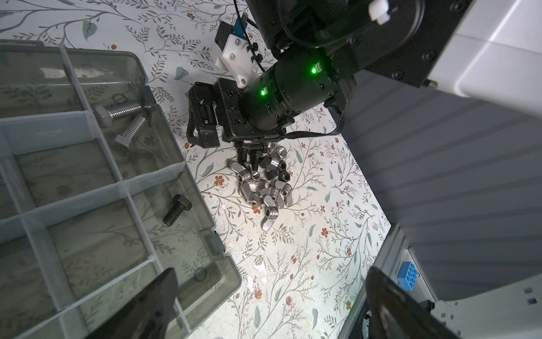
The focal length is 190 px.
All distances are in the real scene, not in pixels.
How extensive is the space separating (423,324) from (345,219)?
15.95 inches

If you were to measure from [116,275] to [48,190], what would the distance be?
10.4 cm

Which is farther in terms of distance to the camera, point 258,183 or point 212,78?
point 212,78

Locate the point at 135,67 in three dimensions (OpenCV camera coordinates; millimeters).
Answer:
(-175, -123, 245)

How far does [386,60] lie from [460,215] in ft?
1.754

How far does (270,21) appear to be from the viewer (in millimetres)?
169

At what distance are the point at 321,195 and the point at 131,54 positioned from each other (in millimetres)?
391

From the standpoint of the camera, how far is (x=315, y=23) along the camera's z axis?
0.155 metres

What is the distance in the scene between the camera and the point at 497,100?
122 millimetres

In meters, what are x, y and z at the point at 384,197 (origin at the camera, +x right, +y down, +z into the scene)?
(0.343, 0.080, 0.577)

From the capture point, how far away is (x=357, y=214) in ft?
1.560

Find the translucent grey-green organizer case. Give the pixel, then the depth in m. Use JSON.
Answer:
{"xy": [199, 203], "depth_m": 0.231}

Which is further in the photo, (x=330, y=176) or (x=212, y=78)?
(x=330, y=176)

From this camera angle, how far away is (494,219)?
1.396ft

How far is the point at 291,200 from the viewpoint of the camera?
0.361 m

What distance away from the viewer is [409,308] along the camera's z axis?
0.224 ft

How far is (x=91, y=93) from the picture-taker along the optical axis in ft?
0.781

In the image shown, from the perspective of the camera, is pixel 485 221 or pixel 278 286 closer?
pixel 278 286
